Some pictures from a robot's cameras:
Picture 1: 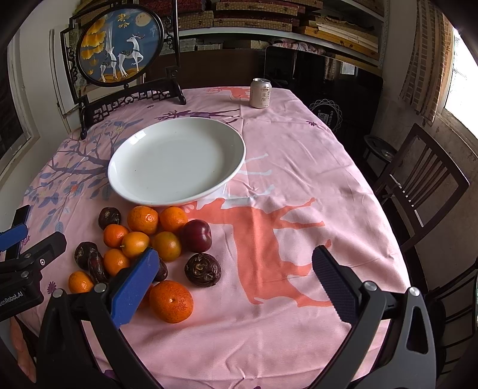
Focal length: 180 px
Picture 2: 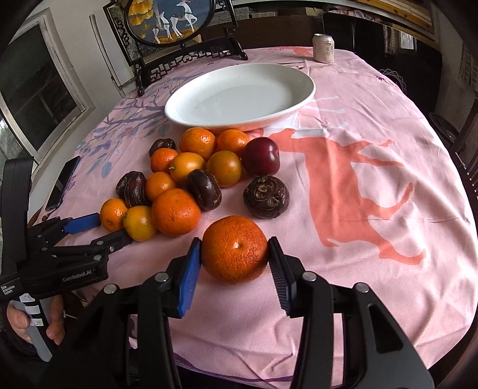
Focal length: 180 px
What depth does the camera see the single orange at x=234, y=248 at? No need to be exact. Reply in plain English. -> The depth of the single orange at x=234, y=248 is 11 centimetres.
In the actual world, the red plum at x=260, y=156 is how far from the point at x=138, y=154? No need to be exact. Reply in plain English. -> Going straight from the red plum at x=260, y=156 to the point at x=138, y=154 covers 21 centimetres.
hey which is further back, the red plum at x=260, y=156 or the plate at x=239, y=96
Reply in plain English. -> Between the red plum at x=260, y=156 and the plate at x=239, y=96, the object deeper in the scene is the plate.
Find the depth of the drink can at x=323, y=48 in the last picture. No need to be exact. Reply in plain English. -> The range from the camera to the drink can at x=323, y=48 in the last picture is 34 centimetres.
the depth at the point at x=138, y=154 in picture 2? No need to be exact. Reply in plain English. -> Along the camera's viewing axis, the point at x=138, y=154 in picture 2 is 27 centimetres out.
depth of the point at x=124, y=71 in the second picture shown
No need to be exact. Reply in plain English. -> The camera sees the point at x=124, y=71 in the second picture shown at a depth of 107 centimetres.
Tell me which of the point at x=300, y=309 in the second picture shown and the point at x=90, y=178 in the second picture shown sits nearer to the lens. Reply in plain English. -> Between the point at x=90, y=178 in the second picture shown and the point at x=300, y=309 in the second picture shown, the nearer to the camera turns out to be the point at x=300, y=309 in the second picture shown.
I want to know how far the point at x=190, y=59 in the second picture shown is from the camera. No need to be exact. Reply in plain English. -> The point at x=190, y=59 in the second picture shown has a depth from the camera of 50 centimetres.
